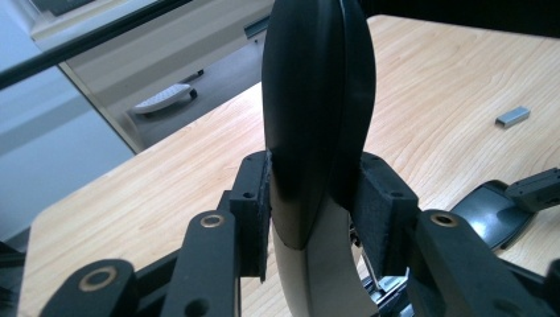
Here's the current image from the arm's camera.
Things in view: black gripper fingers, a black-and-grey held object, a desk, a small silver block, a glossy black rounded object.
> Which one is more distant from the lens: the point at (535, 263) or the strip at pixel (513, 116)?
My answer is the strip at pixel (513, 116).
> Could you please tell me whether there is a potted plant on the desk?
No, there isn't.
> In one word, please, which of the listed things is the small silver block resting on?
Desk
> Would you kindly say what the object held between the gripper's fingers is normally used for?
It looks like a stapler, which is normally used to fasten sheets of paper together.
